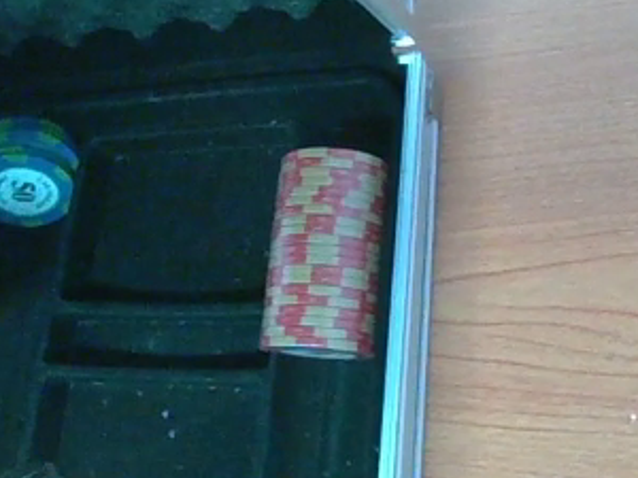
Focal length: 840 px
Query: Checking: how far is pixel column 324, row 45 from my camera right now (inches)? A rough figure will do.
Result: 12 in.
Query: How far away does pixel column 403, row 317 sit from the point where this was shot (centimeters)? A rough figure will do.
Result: 27 cm.
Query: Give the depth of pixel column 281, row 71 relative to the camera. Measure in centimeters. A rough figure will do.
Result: 32 cm.
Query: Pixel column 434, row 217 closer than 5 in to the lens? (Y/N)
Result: N.
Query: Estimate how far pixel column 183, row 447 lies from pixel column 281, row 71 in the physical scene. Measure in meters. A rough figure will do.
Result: 0.14 m.
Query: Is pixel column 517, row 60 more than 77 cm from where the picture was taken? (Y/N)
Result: N.
